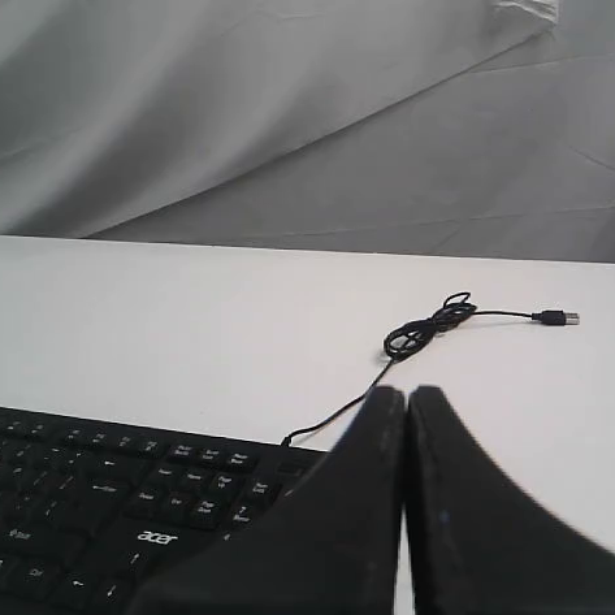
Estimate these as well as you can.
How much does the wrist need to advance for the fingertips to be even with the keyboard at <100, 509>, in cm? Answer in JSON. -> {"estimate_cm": 18.0}
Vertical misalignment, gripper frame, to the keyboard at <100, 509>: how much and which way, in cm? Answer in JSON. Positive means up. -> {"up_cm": -15.6}
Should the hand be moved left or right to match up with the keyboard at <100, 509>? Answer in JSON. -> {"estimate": "left"}
